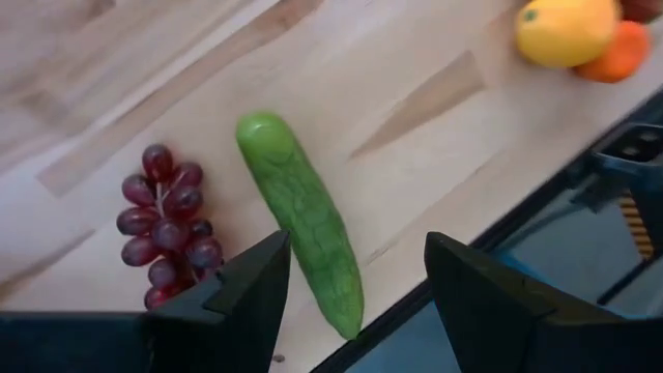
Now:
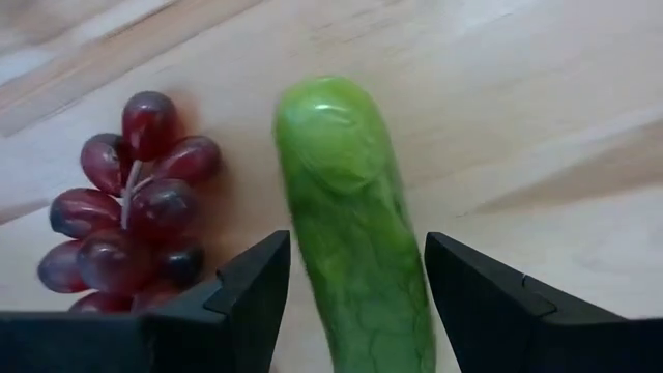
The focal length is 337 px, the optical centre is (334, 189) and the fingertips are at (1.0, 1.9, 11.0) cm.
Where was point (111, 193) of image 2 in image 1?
[148, 205]
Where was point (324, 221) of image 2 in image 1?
[275, 178]
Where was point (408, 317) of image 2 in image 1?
[326, 213]
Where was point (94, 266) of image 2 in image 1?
[167, 235]
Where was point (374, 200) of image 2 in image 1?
[295, 161]
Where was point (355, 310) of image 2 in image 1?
[302, 219]
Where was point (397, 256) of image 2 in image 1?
[313, 187]
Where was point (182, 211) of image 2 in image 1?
[197, 200]
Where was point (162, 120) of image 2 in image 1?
[165, 158]
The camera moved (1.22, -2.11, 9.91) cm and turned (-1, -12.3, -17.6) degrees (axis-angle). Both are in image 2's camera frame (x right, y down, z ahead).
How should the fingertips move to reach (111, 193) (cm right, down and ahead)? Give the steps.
Match in image 1: (148, 205)
Lens distortion: small
Without the rotation = (148, 205) rotated by (1, 12.3, 17.6) degrees = (237, 156)
Parallax in x = 237 - 111 = 126 px
Pixels from centre = 237 - 334 = -97 px
Depth = (focal length * move right - pixels from centre * move ahead) / parallax = (337 * 1.22 - (-97) * 9.91) / 126 = (411.14 - (-961.27)) / 126 = 1372.41 / 126 = 10.9 cm
Right of the camera = (x - centre x) * depth / focal length = (111 - 334) * 10.9 / 337 = -7.2 cm
Down from the camera = (y - centre y) * depth / focal length = (193 - 189) * 10.9 / 337 = 0.1 cm
Offset = (right, down, depth) - fingertips = (-7.2, 0.1, 10.9) - (1.0, 1.9, 11.0) = (-8.2, -1.8, -0.1) cm
If I closed now, would that point be between the fingertips? no
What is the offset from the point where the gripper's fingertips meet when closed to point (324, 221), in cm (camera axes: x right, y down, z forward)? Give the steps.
Match in image 1: (275, 178)
Lens distortion: small
Without the rotation = (275, 178) rotated by (1, 12.3, 17.6) degrees = (354, 166)
Parallax in y = 166 - 221 = -55 px
Pixels from centre = 166 - 189 = -23 px
Depth = (focal length * move down - pixels from centre * move ahead) / parallax = (337 * (-2.11) - (-23) * 9.91) / (-55) = (-711.07 - (-227.93)) / (-55) = -483.14 / (-55) = 8.8 cm
Right of the camera = (x - centre x) * depth / focal length = (324 - 334) * 8.8 / 337 = -0.3 cm
Down from the camera = (y - centre y) * depth / focal length = (221 - 189) * 8.8 / 337 = 0.8 cm
Offset = (right, down, depth) - fingertips = (-0.3, 0.8, 8.8) - (1.0, 1.9, 11.0) = (-1.3, -1.1, -2.2) cm
If I closed now, would that point be between the fingertips? maybe
